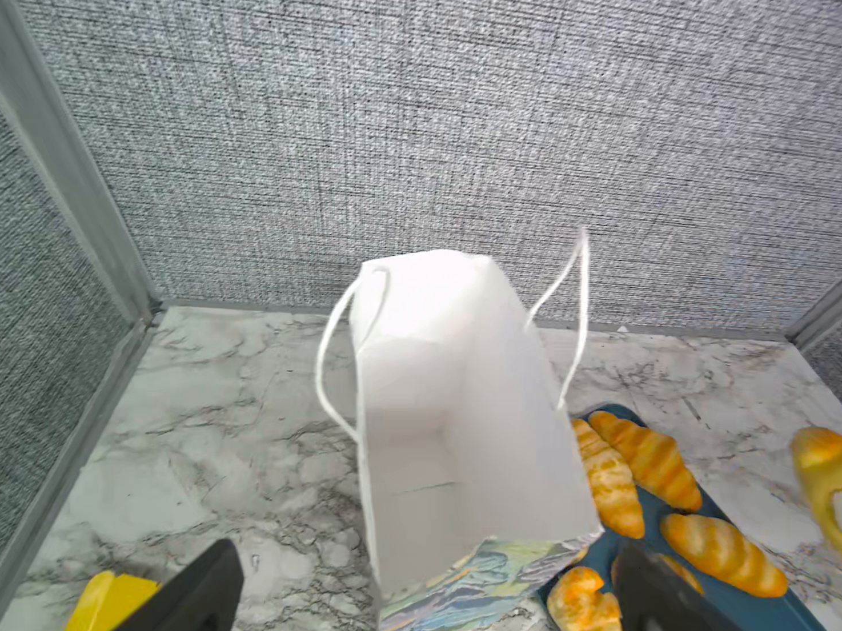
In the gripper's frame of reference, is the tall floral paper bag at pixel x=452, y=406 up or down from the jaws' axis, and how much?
18.1 centimeters down
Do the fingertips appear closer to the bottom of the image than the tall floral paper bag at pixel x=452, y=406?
yes
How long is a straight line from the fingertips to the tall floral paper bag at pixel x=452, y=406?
36.3 centimeters
